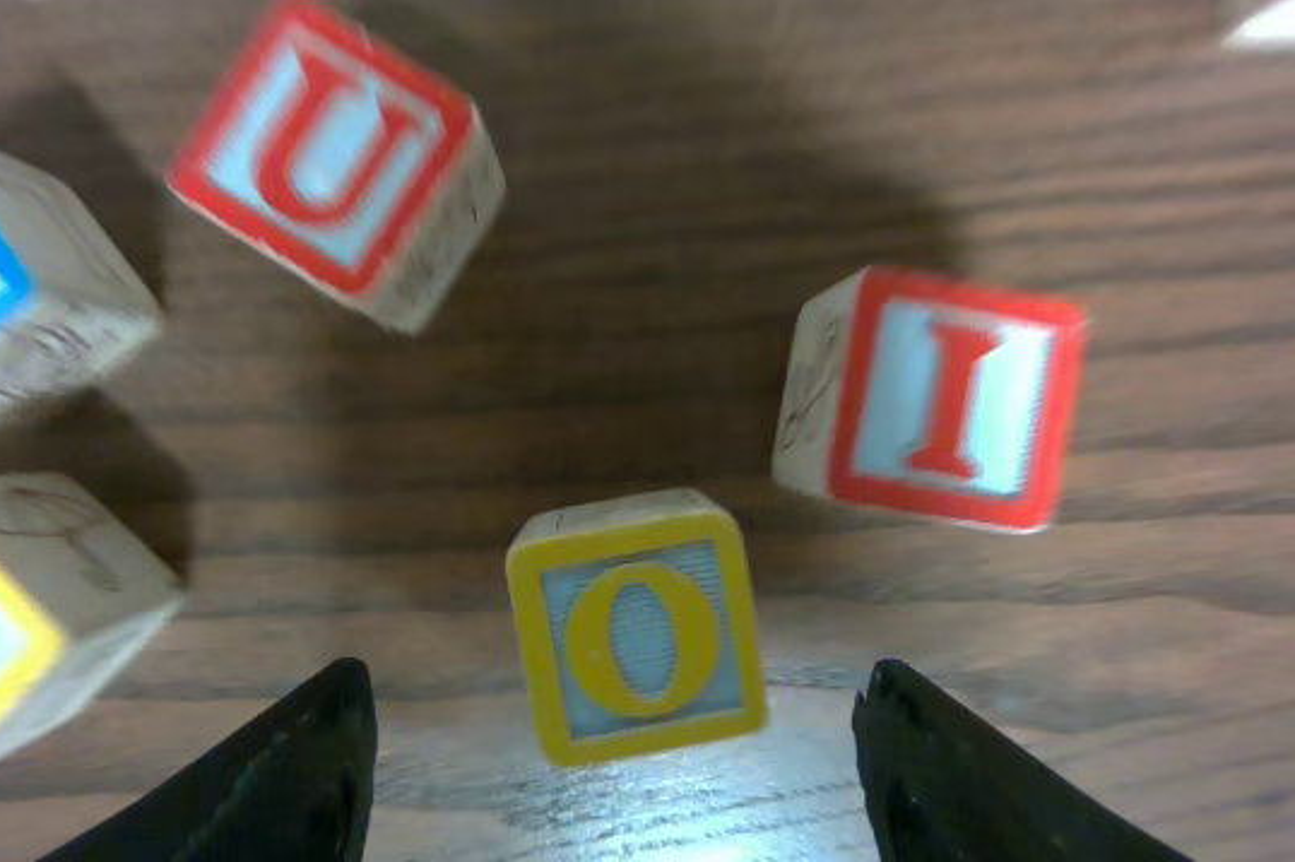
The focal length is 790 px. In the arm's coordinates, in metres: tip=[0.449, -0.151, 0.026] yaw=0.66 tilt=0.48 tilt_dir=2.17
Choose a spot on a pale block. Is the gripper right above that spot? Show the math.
Pale block: at (333, 164)
Going straight down, the gripper lands at: (602, 698)
Gap right in the image ≈ -0.035 m
Gap up in the image ≈ 0.066 m
Image right, in the arm's axes = (cos(yaw), sin(yaw)) = (cos(0.66), sin(0.66)) = (0.790, 0.613)
Image up, in the arm's axes = (-sin(yaw), cos(yaw)) = (-0.613, 0.790)
Move = gap right * image right + gap up * image up = -0.035 * (0.790, 0.613) + 0.066 * (-0.613, 0.790) = (-0.068, 0.031) m
Goal = tip + move = (0.449, -0.151) + (-0.068, 0.031) = (0.381, -0.120) m
Distance to move = sqrt((-0.068)^2 + 0.031^2) = 0.075 m
Lined up (within 0.02 m)? 0.075 >= 0.02, so no
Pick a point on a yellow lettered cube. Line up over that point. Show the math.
Yellow lettered cube: at (629, 569)
Going straight down, the gripper lands at: (602, 698)
Gap right in the image ≈ 0.003 m
Gap up in the image ≈ 0.015 m
Image right, in the arm's axes = (cos(yaw), sin(yaw)) = (cos(0.66), sin(0.66)) = (0.790, 0.613)
Image up, in the arm's axes = (-sin(yaw), cos(yaw)) = (-0.613, 0.790)
Move = gap right * image right + gap up * image up = 0.003 * (0.790, 0.613) + 0.015 * (-0.613, 0.790) = (-0.007, 0.014) m
Goal = tip + move = (0.449, -0.151) + (-0.007, 0.014) = (0.442, -0.137) m
Distance to move = sqrt((-0.007)^2 + 0.014^2) = 0.016 m
Lined up before the move (within 0.02 m)? 0.016 < 0.02, so yes
